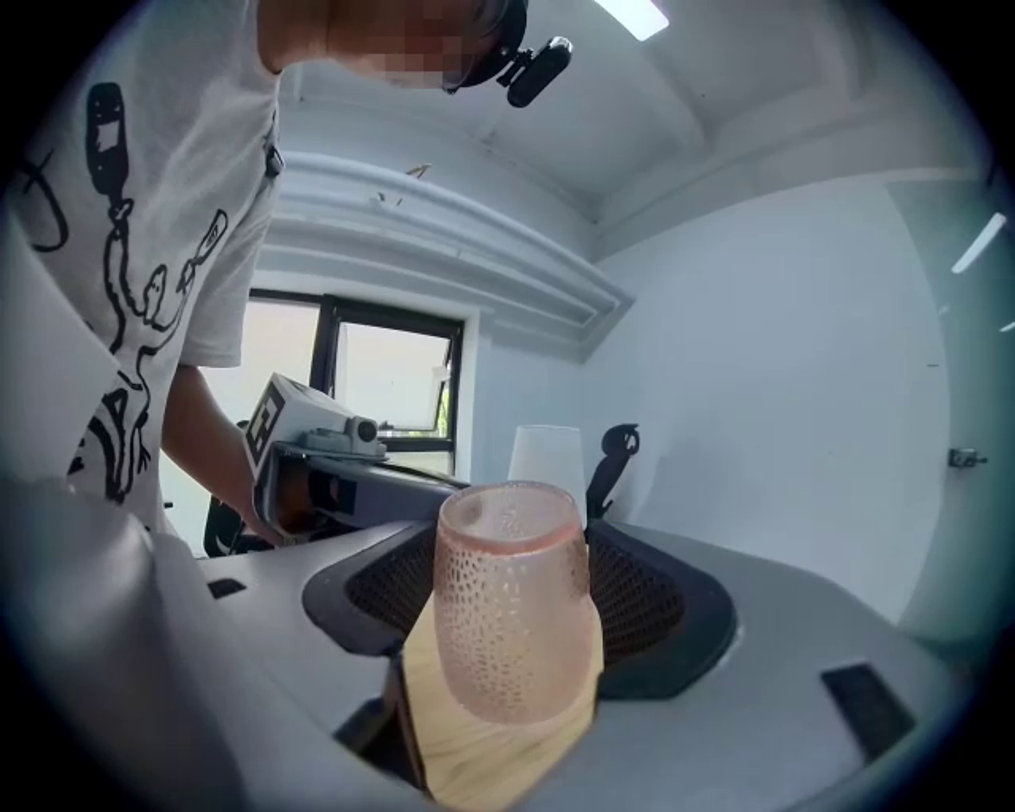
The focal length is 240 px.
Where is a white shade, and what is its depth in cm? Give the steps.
Position in the image: (547, 452)
Endpoints: (509, 476), (584, 476)
Span in pixels = 584 - 509 = 75 px
Real span ≈ 12.2 cm
Depth = focal length × real span / span in pixels = 240 × 12.2 / 75 = 39.0 cm
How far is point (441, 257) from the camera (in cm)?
130.1
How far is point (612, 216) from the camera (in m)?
1.809
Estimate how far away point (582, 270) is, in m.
1.347
